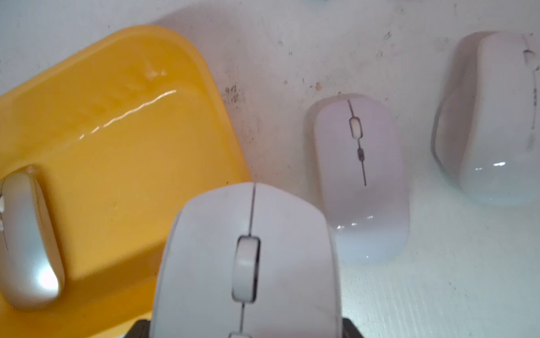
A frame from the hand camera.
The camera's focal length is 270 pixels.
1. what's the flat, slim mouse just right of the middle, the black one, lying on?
that mouse is white, not black, and it's lying on a pale, slightly marked surface.
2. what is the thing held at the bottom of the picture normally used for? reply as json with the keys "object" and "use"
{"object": "computer mouse", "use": "moving the pointer and clicking on a computer"}
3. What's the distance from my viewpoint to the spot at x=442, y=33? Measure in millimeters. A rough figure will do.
226
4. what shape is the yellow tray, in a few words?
rectangular with rounded corners
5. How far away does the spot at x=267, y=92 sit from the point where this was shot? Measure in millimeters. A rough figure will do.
230
